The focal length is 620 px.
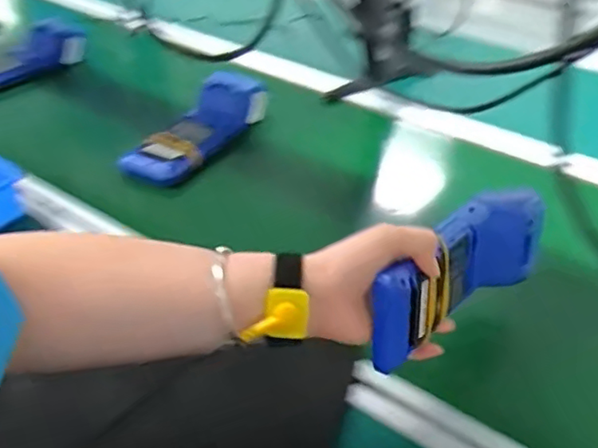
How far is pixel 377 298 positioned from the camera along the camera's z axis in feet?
1.35

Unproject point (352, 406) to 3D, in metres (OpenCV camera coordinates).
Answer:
(0.043, 0.147, 0.494)

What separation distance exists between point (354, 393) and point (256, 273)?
162 mm

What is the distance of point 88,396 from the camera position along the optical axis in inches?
19.37

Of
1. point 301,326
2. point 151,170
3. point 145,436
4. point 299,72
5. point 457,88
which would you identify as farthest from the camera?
point 299,72

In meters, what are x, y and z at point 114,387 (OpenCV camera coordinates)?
(-0.146, 0.129, 0.498)

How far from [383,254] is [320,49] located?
73.1 cm

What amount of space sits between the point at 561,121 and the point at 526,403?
395 millimetres

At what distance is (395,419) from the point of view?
0.49 meters

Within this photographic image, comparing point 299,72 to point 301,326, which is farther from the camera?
point 299,72

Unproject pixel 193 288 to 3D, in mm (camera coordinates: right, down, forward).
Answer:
(-66, 41, 390)

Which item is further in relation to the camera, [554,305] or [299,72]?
[299,72]

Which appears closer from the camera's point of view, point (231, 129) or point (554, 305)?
point (554, 305)

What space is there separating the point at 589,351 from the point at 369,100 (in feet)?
1.49

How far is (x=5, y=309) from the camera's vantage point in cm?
33.5

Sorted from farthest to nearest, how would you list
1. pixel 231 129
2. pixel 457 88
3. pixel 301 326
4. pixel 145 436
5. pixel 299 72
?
1. pixel 299 72
2. pixel 457 88
3. pixel 231 129
4. pixel 145 436
5. pixel 301 326

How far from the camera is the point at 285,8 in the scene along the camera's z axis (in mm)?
1042

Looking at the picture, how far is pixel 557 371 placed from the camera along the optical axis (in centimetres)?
74.2

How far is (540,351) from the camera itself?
746mm

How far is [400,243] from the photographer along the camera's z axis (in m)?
0.41

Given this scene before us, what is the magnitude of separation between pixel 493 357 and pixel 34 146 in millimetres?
710

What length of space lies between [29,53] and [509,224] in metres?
0.73

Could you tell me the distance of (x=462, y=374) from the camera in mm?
788
